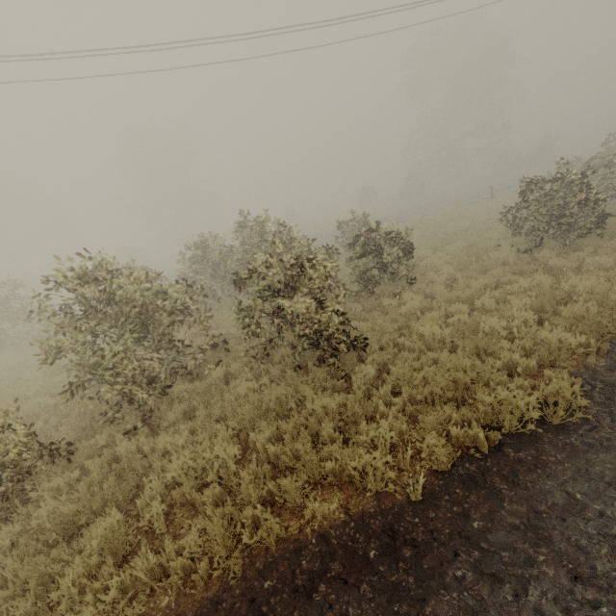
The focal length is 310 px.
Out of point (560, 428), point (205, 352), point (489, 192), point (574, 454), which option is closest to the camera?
point (574, 454)

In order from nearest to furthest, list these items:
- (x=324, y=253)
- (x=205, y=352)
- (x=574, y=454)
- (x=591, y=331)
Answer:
(x=574, y=454), (x=591, y=331), (x=205, y=352), (x=324, y=253)

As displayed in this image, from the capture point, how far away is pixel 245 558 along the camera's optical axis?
12.5ft

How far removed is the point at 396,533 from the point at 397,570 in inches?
14.8

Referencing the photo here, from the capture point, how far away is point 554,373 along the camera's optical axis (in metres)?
5.20

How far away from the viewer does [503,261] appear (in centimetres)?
1052

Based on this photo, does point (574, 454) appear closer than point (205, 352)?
Yes

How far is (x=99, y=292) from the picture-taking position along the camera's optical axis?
20.5ft

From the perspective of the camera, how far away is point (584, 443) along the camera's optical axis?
4184mm

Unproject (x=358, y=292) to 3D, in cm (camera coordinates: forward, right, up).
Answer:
(1060, 174, 55)

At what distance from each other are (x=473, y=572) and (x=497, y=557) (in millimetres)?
313

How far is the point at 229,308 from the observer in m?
13.2

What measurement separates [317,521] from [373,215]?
105 ft

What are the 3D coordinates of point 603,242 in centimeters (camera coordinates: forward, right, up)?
(1038, 998, 222)

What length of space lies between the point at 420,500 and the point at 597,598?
1670 mm

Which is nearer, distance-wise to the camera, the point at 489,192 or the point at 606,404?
the point at 606,404

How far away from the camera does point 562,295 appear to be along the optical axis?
720 centimetres

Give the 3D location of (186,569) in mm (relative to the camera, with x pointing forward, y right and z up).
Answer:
(3799, -1502, -3223)

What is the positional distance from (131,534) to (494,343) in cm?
699

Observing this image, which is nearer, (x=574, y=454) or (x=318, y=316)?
(x=574, y=454)

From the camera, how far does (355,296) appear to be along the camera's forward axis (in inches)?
417
